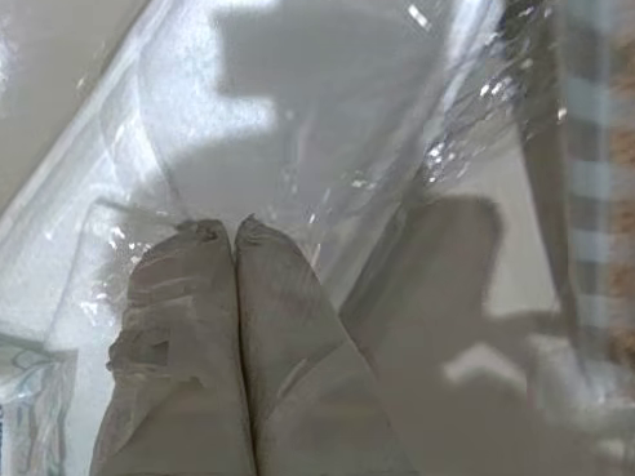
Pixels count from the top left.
**I'd like the distance from the camera to point (540, 250). (Unit: cm)**
27.8cm.

**Q: distance between point (287, 152) and point (333, 203) (cm)?**
2.2cm.

**Find the real distance, not the image one, between point (203, 18) and point (540, 250). (Unit: cm)**
12.8cm.

**the depth at point (333, 203) (cm)?**
26.8cm.

**how far away is point (131, 163) from the camera in this shot
(Unit: cm)**
27.3cm.

**I want to know how far point (287, 152) is from the camera. (Unit: cm)**
26.5cm.

